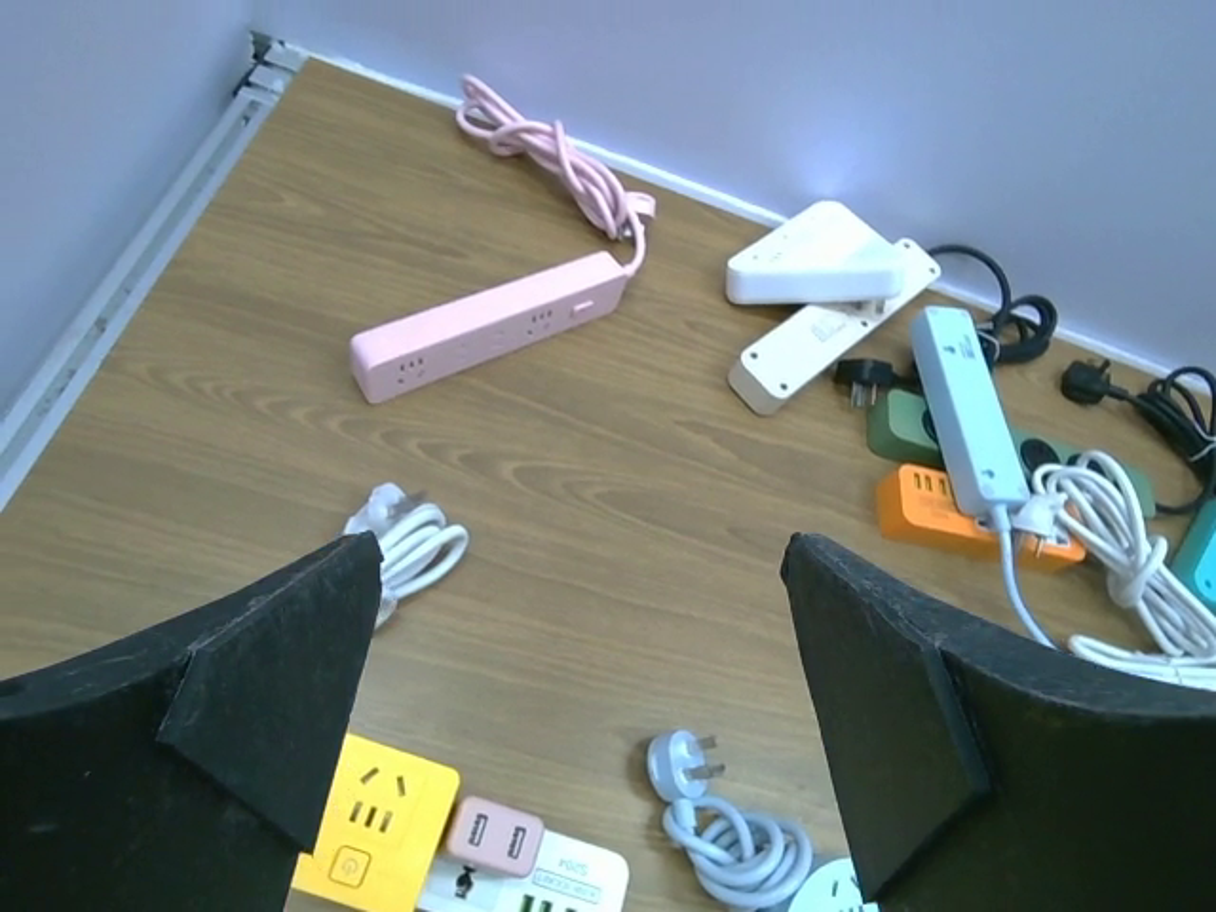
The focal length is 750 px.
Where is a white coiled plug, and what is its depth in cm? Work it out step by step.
Location: (390, 529)
Opposite edges: (363, 506), (427, 586)
Apparent size = √((427 - 363)² + (586 - 506)²) = 102 px
True size ≈ 5.8 cm
Distance from the camera = focal length · true size / apparent size = 750 · 5.8 / 102 = 42.6 cm
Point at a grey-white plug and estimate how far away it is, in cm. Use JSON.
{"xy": [688, 766], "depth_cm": 40.9}
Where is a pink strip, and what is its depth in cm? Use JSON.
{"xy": [491, 329], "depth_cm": 48.8}
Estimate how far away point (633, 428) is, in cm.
52.9
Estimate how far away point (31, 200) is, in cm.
43.3
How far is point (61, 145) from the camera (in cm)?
44.3
